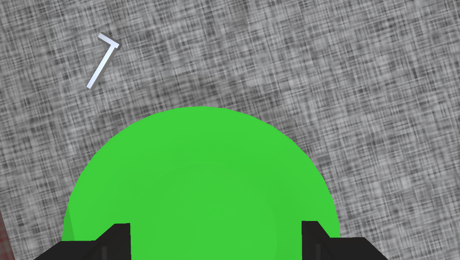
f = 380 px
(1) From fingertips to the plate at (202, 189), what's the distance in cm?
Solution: 11.3 centimeters
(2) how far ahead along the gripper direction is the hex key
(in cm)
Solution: 11.2 centimeters
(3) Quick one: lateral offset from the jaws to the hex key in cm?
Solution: left: 8.5 centimeters
